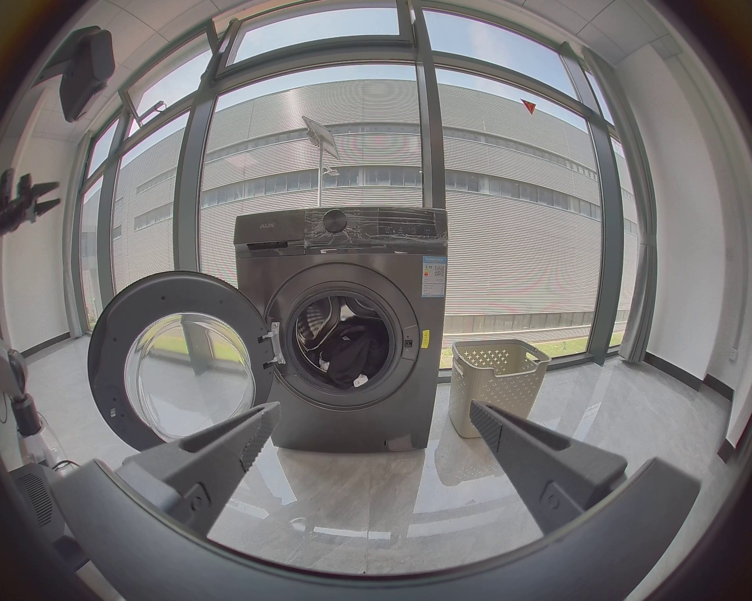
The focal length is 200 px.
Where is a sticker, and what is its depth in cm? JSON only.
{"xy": [434, 266], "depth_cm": 52.3}
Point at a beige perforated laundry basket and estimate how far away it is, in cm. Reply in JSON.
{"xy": [513, 385], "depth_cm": 62.8}
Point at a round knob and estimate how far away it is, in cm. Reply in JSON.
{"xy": [335, 220], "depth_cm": 47.9}
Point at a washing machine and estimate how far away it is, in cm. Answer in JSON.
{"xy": [346, 287], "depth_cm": 53.0}
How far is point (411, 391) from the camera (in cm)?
59.2
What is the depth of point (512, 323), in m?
1.096
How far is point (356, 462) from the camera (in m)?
0.617
